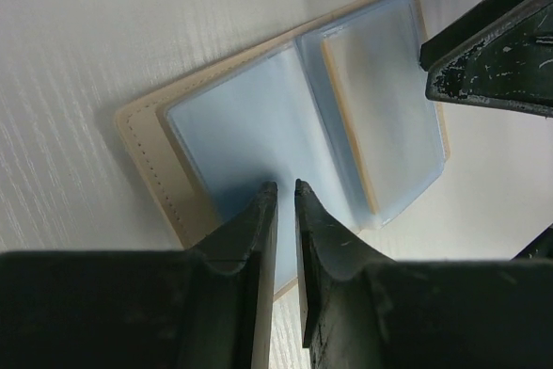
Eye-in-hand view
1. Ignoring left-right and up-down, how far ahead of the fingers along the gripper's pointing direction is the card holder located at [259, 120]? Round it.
2 cm
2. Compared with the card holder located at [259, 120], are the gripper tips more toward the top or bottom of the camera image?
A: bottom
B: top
A
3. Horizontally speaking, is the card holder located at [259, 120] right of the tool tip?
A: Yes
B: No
B
